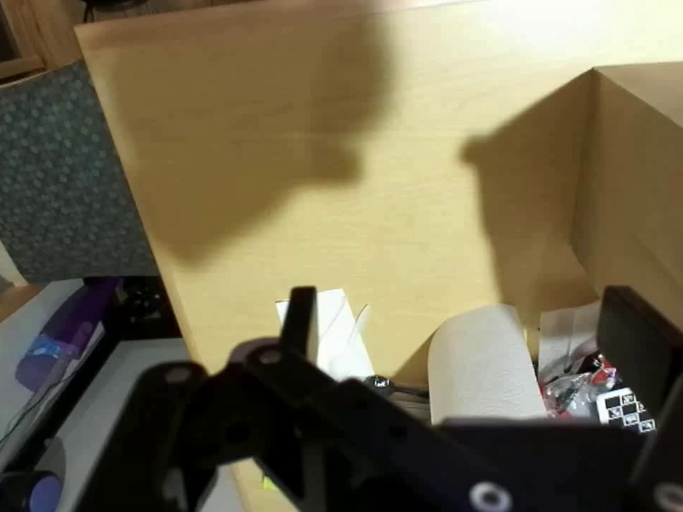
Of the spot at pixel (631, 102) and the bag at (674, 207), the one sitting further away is the spot at pixel (631, 102).
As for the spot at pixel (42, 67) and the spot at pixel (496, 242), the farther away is the spot at pixel (42, 67).
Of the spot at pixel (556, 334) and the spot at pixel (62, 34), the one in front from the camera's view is the spot at pixel (556, 334).
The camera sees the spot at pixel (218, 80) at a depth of 59.0 cm.
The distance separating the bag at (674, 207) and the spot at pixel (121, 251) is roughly 103.0 cm.
